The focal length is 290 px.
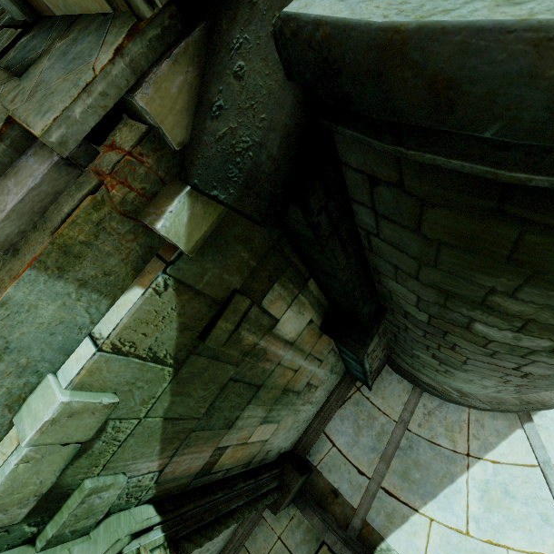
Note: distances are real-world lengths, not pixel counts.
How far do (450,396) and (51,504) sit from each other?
7522 mm

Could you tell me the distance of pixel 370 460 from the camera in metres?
7.06

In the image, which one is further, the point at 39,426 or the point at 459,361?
the point at 459,361

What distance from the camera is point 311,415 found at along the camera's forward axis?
7.48 meters

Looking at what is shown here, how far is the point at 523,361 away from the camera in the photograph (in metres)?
3.08

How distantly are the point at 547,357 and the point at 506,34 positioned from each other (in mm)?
3168

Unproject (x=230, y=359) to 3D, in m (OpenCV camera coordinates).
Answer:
(-0.54, 0.94, 3.36)

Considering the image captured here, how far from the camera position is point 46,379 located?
2.03 meters

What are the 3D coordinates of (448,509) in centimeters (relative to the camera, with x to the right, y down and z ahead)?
(366, 496, 620)

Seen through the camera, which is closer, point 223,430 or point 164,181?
point 164,181

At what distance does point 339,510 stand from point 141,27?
894 centimetres

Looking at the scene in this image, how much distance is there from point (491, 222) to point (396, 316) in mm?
2914

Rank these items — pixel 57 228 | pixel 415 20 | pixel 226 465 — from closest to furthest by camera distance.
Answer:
1. pixel 415 20
2. pixel 57 228
3. pixel 226 465

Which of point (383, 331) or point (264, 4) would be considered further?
point (383, 331)

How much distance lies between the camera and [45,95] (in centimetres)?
153

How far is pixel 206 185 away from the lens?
1.78 metres

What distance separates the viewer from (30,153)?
1858mm

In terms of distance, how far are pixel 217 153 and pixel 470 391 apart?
7.42m

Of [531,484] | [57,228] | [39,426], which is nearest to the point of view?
[57,228]

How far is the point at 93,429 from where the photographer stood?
2230mm

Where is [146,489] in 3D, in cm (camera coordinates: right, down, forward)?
(-150, 244, 338)

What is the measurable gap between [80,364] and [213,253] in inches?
47.9

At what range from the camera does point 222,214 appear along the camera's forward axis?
2.17m
